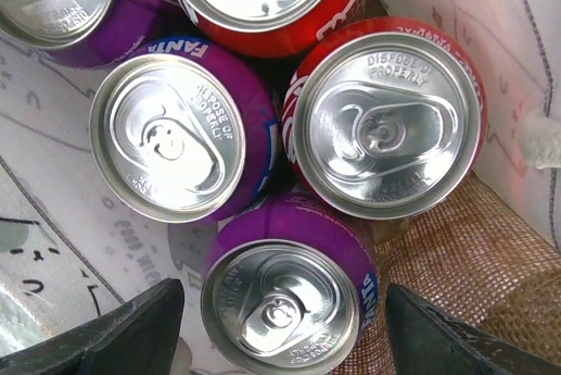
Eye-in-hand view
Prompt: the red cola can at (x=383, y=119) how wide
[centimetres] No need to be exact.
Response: about 6 cm

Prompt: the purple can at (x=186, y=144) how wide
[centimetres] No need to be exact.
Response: about 6 cm

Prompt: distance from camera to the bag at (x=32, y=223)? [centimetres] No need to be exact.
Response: about 13 cm

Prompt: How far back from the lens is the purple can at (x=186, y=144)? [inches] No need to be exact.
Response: about 5 in

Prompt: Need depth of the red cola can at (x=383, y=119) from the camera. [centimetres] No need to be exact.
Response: about 12 cm

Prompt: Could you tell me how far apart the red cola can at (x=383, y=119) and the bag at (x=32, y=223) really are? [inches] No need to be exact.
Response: about 4 in

